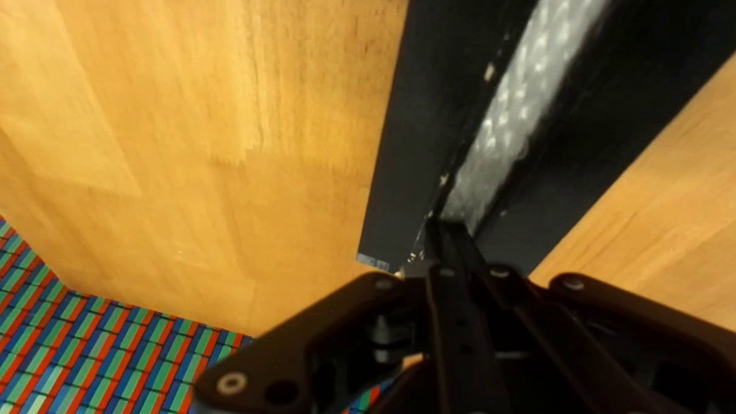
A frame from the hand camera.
Prompt: Give me the range from the camera to the spot at pixel (373,338).
Response: 12.1 centimetres

Prompt: So how far away from us is the spot at pixel (395,402) in this picture?
Response: 8.3 centimetres

Prompt: depth of the spot at pixel (322,87)
Response: 19.3 centimetres

Prompt: Range to the spot at pixel (626,121)?
Response: 11.3 centimetres

